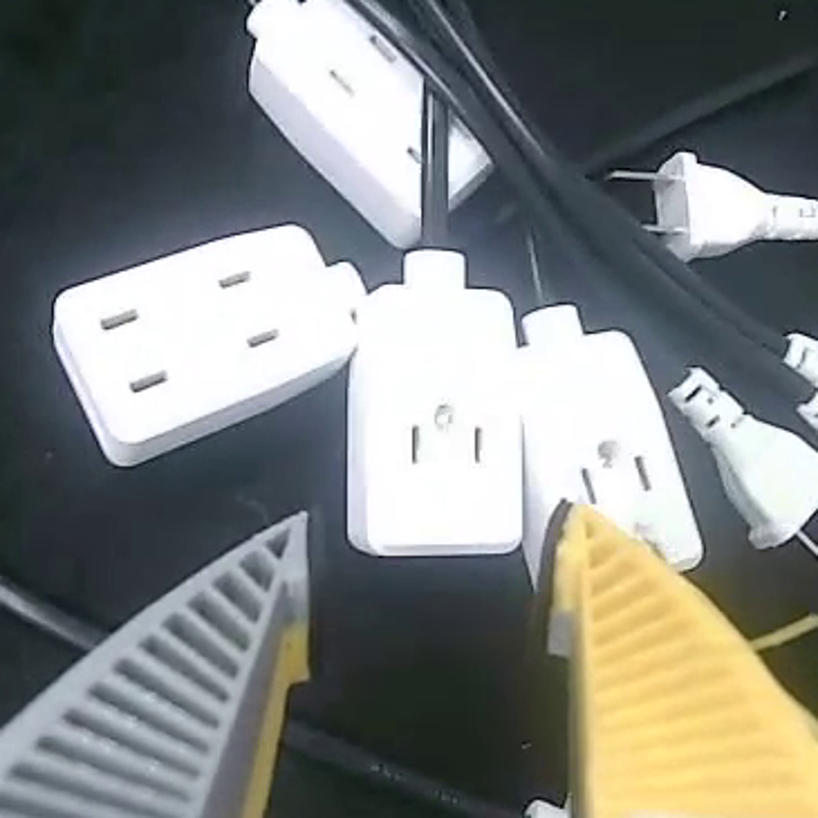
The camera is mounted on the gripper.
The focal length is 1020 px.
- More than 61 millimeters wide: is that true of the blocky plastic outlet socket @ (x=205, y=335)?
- no
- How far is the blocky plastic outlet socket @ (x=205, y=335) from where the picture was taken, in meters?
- 0.176 meters
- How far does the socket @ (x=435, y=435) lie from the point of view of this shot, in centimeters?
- 18.1 centimeters
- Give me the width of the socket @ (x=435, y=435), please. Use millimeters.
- 30 millimeters
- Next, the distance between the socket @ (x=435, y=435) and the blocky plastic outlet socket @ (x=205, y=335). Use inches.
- 1.7 inches
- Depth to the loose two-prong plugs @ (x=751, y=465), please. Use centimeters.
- 21.0 centimeters
